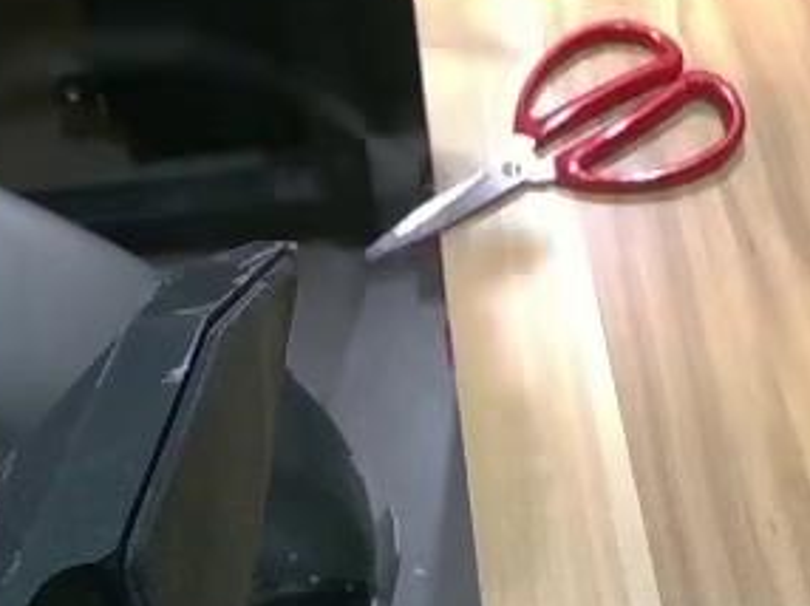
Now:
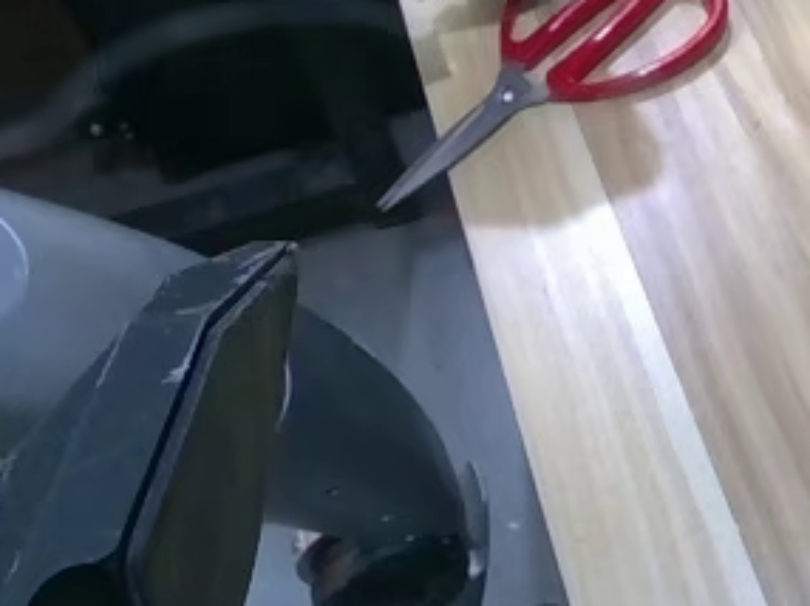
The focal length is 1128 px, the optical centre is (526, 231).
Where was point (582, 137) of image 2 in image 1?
[579, 225]
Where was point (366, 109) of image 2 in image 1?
[349, 130]
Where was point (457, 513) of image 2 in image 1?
[367, 559]
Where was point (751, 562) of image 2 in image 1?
out of view
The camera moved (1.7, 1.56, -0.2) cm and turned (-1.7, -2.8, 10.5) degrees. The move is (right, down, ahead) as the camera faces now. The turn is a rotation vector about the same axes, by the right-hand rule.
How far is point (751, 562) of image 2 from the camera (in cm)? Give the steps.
In image 1: out of view, so can't triangulate
Depth by eye ≈ 32.3 cm
